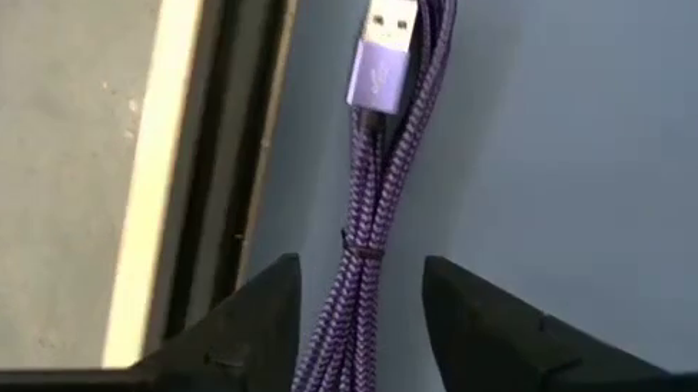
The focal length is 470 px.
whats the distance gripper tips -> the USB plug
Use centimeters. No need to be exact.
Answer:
6 centimeters
